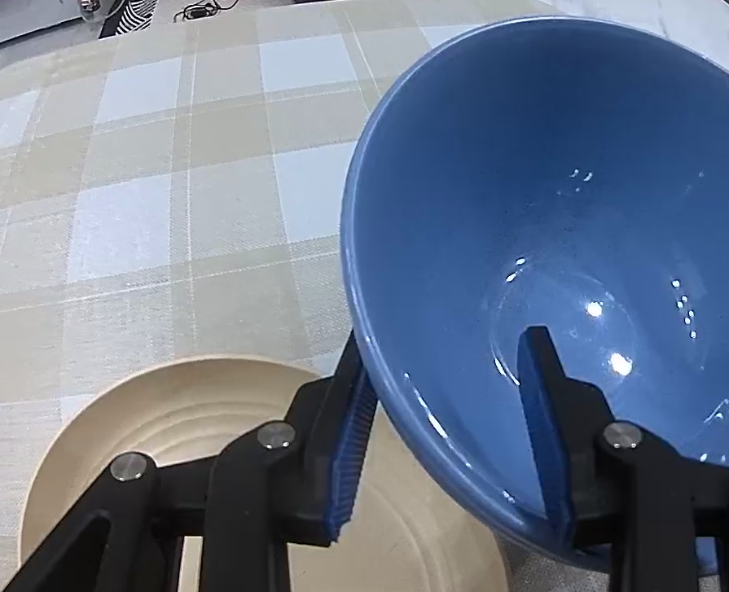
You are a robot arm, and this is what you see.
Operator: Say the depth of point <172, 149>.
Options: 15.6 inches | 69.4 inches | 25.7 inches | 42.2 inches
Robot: 15.6 inches
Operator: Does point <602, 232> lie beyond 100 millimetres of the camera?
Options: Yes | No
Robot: Yes
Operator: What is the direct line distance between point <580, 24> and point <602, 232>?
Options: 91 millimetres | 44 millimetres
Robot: 91 millimetres
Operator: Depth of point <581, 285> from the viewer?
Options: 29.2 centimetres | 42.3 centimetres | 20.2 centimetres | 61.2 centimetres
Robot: 20.2 centimetres
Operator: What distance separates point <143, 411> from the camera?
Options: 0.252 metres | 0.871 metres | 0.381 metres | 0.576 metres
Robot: 0.252 metres
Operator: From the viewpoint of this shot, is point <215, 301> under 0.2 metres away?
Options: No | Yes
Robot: No
